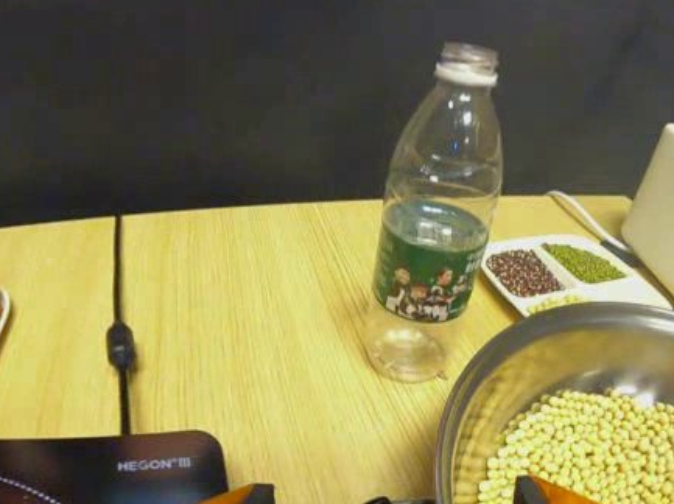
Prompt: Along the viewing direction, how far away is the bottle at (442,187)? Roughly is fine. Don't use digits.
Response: One hundred ninety-nine millimetres

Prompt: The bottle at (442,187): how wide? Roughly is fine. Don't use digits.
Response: Forty-nine millimetres

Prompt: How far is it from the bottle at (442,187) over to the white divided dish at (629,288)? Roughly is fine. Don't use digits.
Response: Two hundred sixty-nine millimetres

